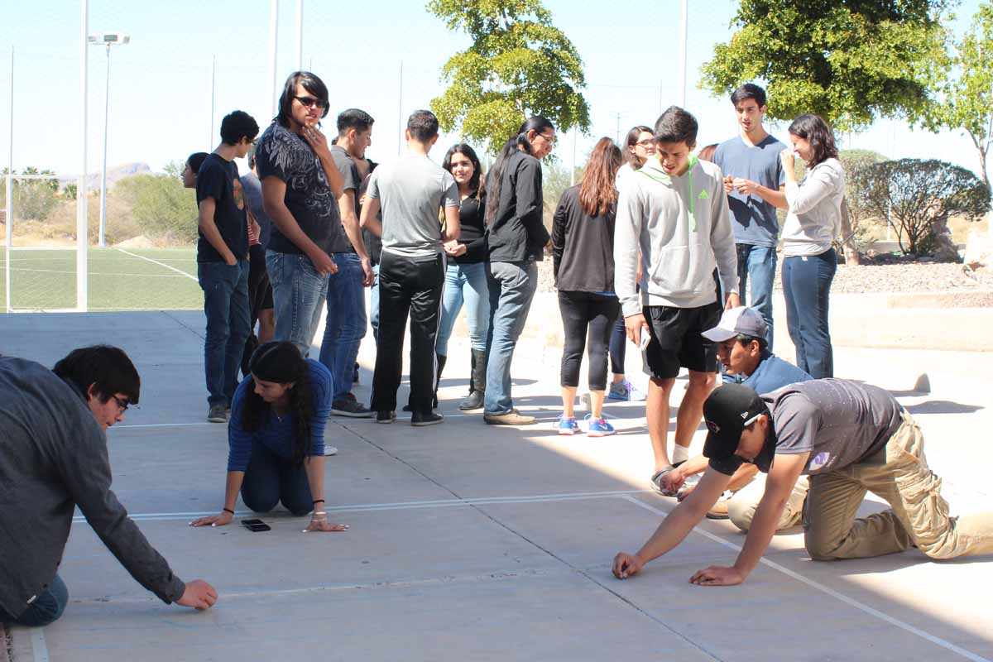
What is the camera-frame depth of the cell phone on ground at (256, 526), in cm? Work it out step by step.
Edge pixels: (242, 525), (269, 525)
Real span across the view ≈ 11.8 cm
Apparent span = 269 − 242 = 27 px
Focal length ≈ 1110 px
Depth = focal length × real span / apparent span = 1110 × 11.8 / 27 = 485.1 cm
